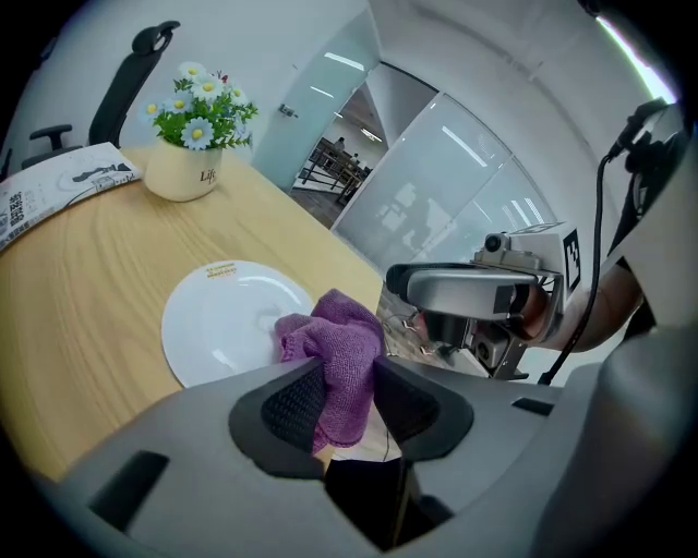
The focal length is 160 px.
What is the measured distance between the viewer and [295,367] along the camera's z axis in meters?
0.077

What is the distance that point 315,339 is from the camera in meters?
0.100

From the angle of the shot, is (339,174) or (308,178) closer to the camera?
(308,178)

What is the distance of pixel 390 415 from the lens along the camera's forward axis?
7.4cm

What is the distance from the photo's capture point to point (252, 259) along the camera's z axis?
0.200 m

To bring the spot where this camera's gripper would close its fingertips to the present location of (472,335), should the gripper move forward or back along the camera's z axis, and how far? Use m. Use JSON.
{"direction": "forward", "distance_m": 0.032}

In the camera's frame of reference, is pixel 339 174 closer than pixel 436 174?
No

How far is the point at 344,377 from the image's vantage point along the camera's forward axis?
0.088m

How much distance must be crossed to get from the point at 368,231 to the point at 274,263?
6.738 ft

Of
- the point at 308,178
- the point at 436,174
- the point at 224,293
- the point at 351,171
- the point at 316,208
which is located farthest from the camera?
the point at 351,171

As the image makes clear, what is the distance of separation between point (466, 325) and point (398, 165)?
2.150 m

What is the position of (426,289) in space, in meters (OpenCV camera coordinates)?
(0.046, 0.008, 0.091)

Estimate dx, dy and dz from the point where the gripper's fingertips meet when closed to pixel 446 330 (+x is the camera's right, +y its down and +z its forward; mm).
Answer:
(88, 1, 34)

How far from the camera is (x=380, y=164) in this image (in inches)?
69.57

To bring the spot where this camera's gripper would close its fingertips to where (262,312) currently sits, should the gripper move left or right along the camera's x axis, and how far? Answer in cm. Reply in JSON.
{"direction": "left", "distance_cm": 9.7}

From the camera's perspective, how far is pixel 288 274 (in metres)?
0.227

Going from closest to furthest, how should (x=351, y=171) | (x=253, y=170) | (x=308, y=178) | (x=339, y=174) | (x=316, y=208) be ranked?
(x=253, y=170), (x=316, y=208), (x=308, y=178), (x=351, y=171), (x=339, y=174)

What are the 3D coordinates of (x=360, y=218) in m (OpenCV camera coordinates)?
(0.155, -0.763, 2.115)

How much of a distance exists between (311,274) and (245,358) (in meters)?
0.160

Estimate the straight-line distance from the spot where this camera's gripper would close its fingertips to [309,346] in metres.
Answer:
0.036

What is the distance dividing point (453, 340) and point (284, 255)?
0.249 m

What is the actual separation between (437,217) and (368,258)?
1.070m

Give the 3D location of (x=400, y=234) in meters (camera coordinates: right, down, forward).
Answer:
(0.674, -0.534, 2.050)

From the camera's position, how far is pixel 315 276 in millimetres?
262

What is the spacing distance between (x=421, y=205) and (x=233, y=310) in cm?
216.5

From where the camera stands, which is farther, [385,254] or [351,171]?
[351,171]

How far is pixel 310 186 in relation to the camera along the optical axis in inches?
113.20
